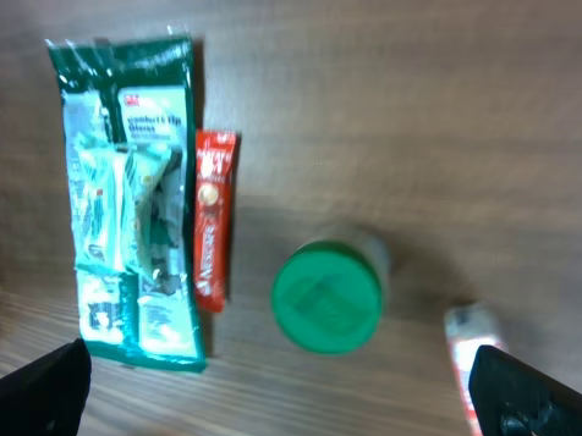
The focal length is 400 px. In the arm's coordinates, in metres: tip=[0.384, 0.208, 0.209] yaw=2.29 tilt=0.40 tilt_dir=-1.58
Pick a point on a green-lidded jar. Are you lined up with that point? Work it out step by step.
Green-lidded jar: pixel (330, 282)
Going straight down, the gripper lands at: (367, 220)
Offset right in the picture ≈ -0.013 m
Offset up in the picture ≈ -0.024 m
Picture right, in the arm's axes = (cos(yaw), sin(yaw)) = (cos(2.29), sin(2.29)) = (-0.659, 0.752)
Picture up, in the arm's axes = (-sin(yaw), cos(yaw)) = (-0.752, -0.659)
Move = offset right · picture right + offset up · picture up = -0.013 · (-0.659, 0.752) + (-0.024) · (-0.752, -0.659) = (0.027, 0.006) m
Target = tip + move = (0.384, 0.208) + (0.027, 0.006) = (0.411, 0.214) m
Length of the move = √(0.027² + 0.006²) = 0.028 m
Lined up (within 0.02 m)? 0.028 ≥ 0.02, so no
